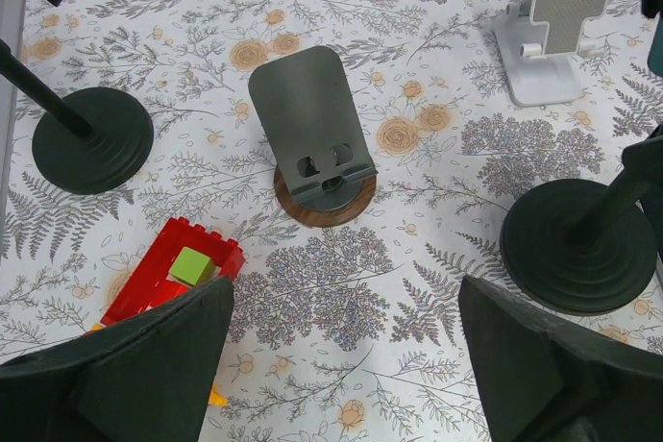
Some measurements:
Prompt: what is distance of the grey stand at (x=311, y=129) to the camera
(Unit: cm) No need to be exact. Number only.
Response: 30

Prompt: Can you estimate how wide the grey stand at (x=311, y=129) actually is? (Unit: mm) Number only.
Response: 67

